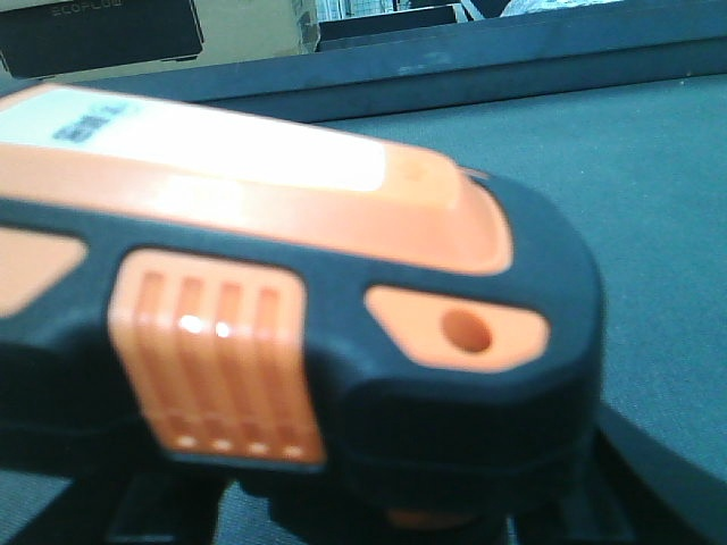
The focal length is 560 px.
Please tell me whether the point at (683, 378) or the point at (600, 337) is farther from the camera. The point at (683, 378)
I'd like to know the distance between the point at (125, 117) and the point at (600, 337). 7.2 cm
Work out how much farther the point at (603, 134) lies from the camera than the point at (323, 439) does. 49.5 cm
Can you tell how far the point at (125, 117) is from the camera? 8.4 cm
